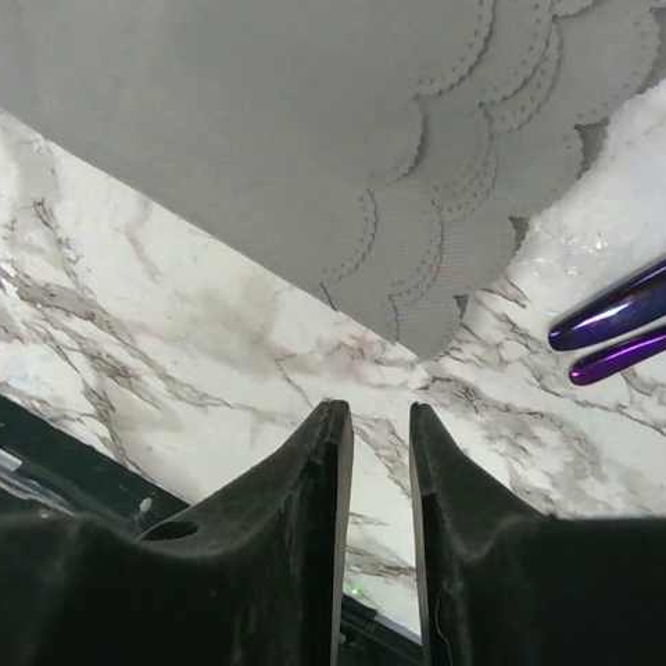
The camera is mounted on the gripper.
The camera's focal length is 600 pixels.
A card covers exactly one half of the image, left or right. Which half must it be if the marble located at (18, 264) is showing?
right
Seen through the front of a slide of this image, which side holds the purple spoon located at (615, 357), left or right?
right
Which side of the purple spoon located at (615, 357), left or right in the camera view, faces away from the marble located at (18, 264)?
right
